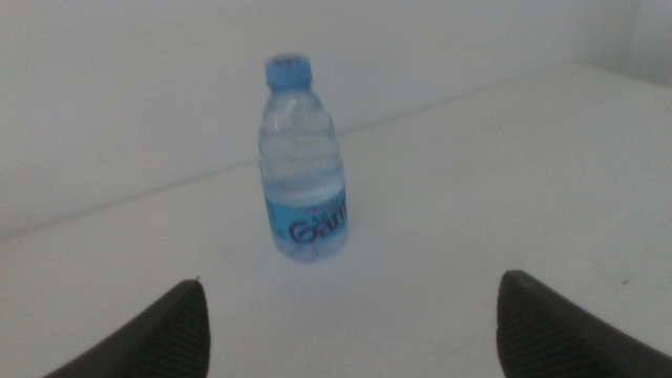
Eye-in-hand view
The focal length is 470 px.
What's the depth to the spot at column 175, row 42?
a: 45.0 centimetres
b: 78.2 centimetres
a
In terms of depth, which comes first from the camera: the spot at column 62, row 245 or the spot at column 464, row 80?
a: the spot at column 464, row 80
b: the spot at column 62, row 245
b
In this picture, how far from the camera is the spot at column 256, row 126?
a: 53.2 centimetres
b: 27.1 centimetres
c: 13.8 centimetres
a
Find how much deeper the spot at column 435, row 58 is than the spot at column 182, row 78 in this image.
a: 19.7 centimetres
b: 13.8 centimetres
b
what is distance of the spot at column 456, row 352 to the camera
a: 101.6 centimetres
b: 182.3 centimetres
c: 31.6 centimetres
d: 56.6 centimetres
c
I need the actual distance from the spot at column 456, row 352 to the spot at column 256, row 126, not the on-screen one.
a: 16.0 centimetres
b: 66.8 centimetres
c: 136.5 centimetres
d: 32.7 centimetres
d
